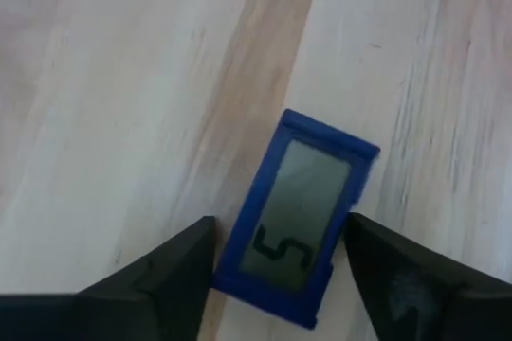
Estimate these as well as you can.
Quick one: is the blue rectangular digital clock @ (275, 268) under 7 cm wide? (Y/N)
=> Y
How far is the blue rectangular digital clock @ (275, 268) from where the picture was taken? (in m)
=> Approx. 0.091 m
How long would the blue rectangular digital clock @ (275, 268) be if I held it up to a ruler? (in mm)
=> Approx. 58 mm
